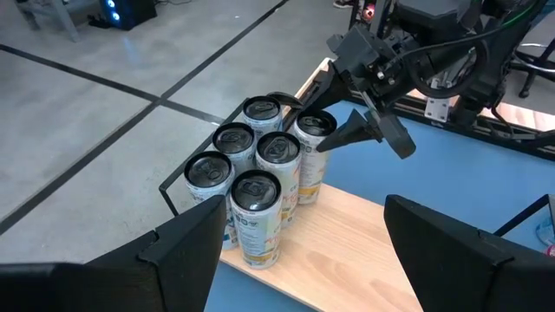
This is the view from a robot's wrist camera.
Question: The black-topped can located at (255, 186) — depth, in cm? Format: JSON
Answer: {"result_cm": 31.7}

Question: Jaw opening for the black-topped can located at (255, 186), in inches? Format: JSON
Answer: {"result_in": 2.0}

